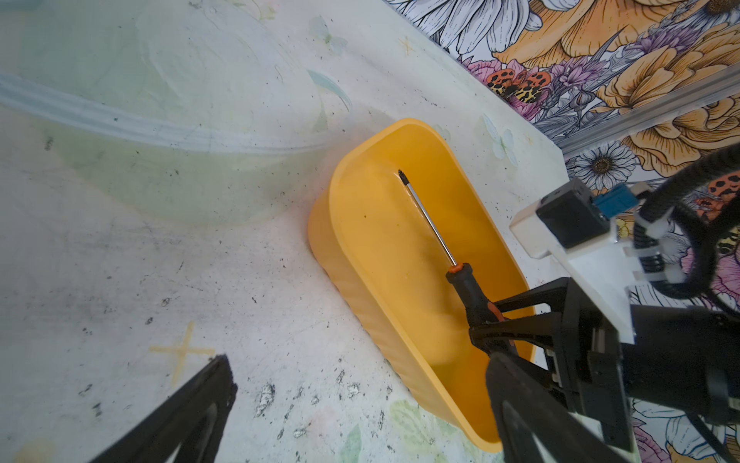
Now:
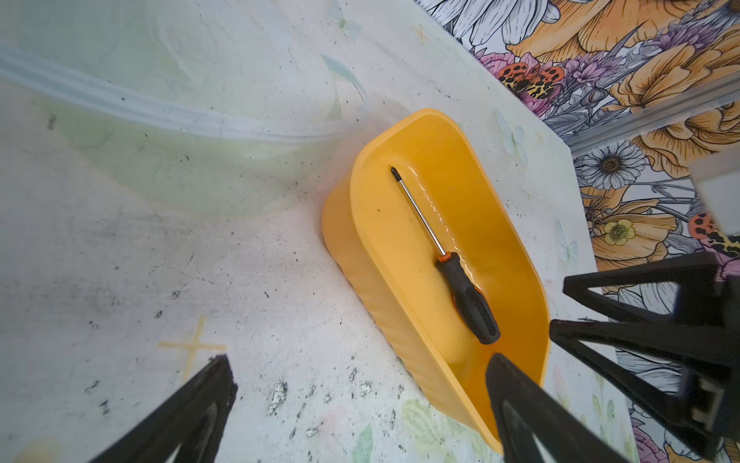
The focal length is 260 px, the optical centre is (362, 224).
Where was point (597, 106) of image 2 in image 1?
[586, 109]
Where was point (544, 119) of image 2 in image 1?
[534, 123]
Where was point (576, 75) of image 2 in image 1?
[562, 79]
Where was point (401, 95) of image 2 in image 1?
[387, 105]
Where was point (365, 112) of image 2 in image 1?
[351, 122]
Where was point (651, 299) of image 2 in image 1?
[647, 297]
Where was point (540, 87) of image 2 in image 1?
[528, 92]
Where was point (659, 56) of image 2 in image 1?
[642, 58]
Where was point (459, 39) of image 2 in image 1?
[446, 49]
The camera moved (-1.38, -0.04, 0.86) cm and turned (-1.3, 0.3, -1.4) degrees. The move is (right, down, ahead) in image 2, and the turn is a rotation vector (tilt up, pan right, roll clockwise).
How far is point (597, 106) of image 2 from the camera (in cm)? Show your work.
In image 1: (586, 109)
Lens distortion: small, but non-square pixels can throw off triangulation
Depth ~ 61.4 cm
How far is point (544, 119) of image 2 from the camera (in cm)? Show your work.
In image 1: (534, 123)
Lens distortion: small
Without the rotation = (534, 123) rotated by (1.3, -0.3, 1.4) degrees = (536, 121)
Disparity in x = 536 - 544 = -8 px, too small to triangulate
Depth ~ 66.1 cm
